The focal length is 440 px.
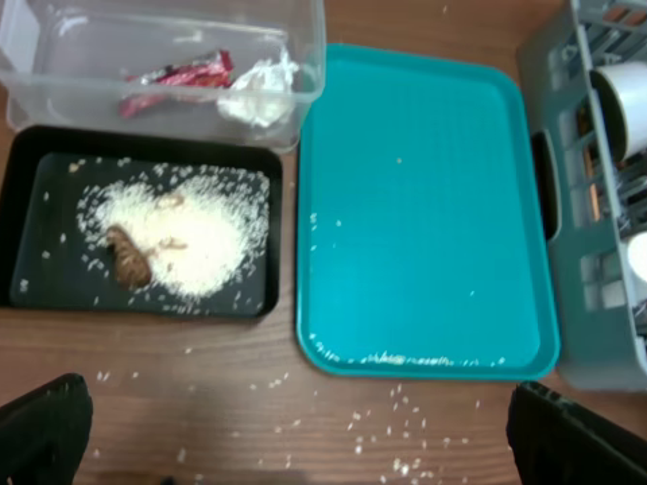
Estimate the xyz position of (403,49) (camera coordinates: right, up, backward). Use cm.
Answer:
(11.0, 26.9, -61.3)

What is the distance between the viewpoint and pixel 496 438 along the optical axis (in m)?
0.469

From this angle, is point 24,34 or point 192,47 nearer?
point 24,34

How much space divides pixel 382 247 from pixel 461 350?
0.144m

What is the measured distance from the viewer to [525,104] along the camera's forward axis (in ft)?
2.060

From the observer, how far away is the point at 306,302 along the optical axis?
0.459 metres

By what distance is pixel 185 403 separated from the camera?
41.0 cm

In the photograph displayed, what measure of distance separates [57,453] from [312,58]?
45.0cm

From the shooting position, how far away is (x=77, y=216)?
0.440m

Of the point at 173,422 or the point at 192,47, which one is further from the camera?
the point at 192,47

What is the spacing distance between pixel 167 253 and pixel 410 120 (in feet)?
1.133

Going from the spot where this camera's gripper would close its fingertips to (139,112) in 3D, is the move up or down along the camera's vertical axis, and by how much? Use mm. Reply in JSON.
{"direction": "up", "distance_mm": 162}

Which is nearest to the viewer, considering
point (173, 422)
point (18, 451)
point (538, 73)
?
point (18, 451)

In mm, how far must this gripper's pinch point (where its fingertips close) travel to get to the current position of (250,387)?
357

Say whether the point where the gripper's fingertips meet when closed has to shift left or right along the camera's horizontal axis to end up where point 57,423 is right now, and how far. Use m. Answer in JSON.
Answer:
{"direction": "left", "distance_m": 0.045}

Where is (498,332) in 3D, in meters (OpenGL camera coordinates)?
(0.198, -0.102, -0.506)

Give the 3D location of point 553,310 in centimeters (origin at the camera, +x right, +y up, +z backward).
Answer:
(26.5, -7.9, -51.7)

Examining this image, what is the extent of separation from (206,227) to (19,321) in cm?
19.9

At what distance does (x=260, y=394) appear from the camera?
42.9 cm

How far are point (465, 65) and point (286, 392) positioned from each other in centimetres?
48.3

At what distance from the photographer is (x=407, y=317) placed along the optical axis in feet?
1.601

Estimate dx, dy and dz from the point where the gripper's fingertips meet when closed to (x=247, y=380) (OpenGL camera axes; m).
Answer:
(-0.070, -0.103, -0.335)

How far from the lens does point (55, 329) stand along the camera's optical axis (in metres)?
0.404

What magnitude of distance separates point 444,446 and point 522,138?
1.316 ft

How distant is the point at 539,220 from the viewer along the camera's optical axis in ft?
1.816

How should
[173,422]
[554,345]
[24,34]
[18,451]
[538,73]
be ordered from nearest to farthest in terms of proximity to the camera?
[18,451]
[173,422]
[24,34]
[554,345]
[538,73]

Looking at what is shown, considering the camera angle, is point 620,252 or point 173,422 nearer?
point 173,422
